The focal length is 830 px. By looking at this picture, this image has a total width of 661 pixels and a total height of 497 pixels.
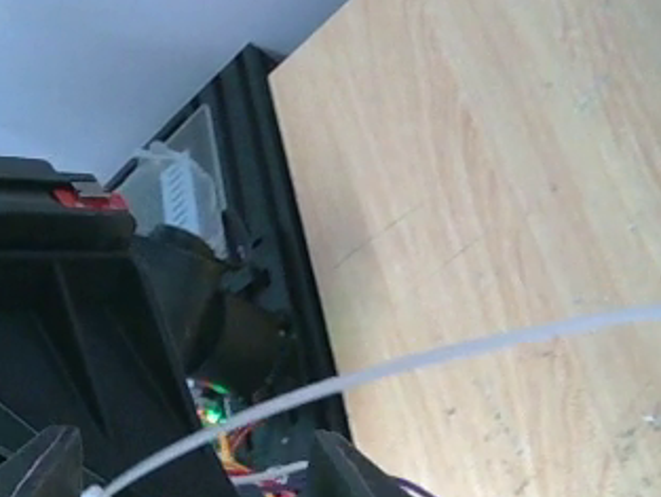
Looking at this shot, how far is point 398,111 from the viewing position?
1.923ft

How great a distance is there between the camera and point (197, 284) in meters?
0.481

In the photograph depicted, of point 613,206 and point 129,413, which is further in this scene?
point 613,206

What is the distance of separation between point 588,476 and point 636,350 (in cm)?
6.3

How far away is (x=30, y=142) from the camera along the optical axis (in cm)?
79.0

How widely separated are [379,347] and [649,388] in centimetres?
16.4

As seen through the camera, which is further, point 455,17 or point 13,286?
point 455,17

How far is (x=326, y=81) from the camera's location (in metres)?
0.657

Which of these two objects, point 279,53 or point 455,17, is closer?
point 455,17

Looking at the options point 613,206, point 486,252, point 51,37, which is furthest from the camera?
point 51,37

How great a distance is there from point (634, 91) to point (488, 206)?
0.093 m

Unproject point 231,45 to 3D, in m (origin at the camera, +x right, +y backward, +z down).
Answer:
(-0.090, -0.759, -0.179)

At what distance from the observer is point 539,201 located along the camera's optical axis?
47.5 cm

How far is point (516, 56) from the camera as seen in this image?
20.98 inches

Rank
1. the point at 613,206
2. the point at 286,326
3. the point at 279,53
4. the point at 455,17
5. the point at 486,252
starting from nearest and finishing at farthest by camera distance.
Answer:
the point at 613,206
the point at 486,252
the point at 286,326
the point at 455,17
the point at 279,53

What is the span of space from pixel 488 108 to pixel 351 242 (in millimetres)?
118

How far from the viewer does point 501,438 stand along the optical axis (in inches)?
16.82

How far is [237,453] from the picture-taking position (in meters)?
0.534

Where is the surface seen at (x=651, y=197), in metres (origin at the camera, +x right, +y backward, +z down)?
(0.154, -0.431, -0.023)

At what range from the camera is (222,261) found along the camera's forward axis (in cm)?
51.2

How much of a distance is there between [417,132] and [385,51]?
3.48 inches

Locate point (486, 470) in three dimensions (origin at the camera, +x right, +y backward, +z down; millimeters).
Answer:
(79, -425, 113)

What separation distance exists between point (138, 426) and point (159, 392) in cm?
1.4
